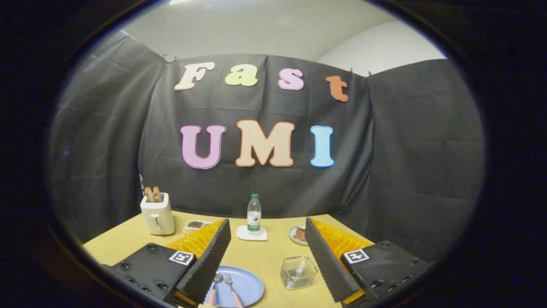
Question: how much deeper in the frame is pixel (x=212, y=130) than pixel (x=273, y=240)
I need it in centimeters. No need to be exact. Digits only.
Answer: 29

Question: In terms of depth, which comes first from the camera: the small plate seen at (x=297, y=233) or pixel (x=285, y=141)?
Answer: small plate seen at (x=297, y=233)

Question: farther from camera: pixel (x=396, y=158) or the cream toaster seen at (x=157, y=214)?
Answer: pixel (x=396, y=158)

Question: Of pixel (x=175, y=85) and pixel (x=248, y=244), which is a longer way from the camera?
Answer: pixel (x=175, y=85)

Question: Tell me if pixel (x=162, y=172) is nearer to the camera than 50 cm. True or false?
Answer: False.

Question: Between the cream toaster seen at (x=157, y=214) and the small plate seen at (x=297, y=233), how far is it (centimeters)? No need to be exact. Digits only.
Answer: 61

